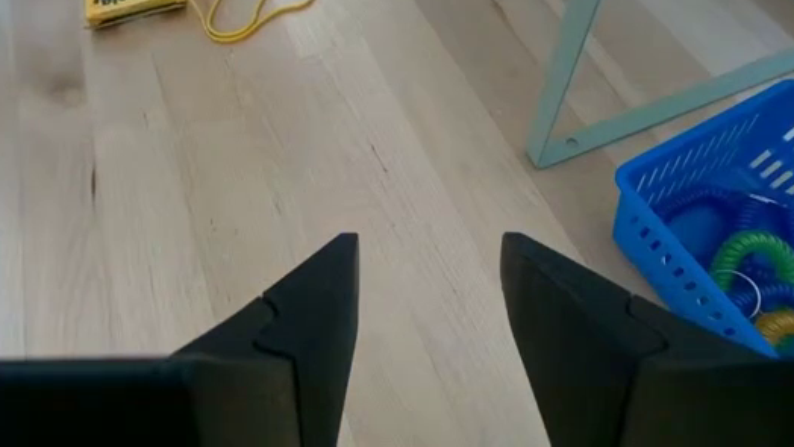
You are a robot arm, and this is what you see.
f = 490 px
> Which horizontal way, in image terms, does the blue coil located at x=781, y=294 need to be moved to align with the gripper?
left
> In this photo, which way must the blue coil travel vertically to reach the blue basket located at x=784, y=144: up or down?
up
> If we want the gripper farther from the blue basket located at x=784, y=144, do we nudge it right or left?
left
